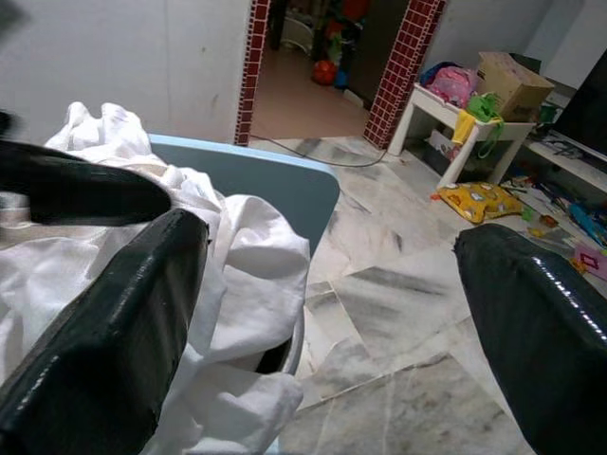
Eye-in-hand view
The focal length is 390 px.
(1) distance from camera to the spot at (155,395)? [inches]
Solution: 2.8
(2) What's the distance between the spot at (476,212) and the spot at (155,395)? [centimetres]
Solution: 171.9
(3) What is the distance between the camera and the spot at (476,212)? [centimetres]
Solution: 161.1
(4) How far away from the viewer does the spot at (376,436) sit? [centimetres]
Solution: 85.8
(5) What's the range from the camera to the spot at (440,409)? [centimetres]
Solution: 93.9
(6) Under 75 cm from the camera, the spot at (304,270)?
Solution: yes
